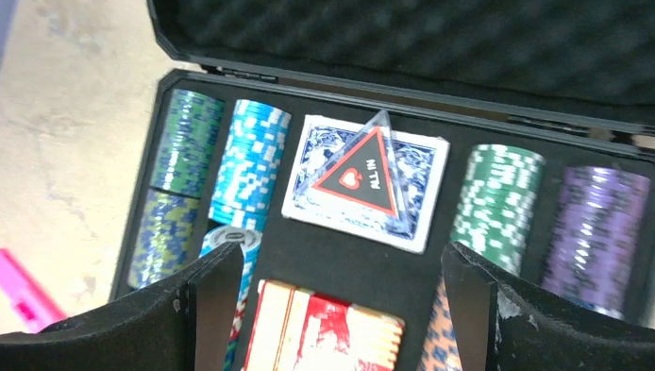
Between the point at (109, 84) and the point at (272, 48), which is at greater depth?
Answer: I'd go with the point at (109, 84).
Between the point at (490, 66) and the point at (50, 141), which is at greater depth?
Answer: I'd go with the point at (50, 141).
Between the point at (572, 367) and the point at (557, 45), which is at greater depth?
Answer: I'd go with the point at (557, 45).
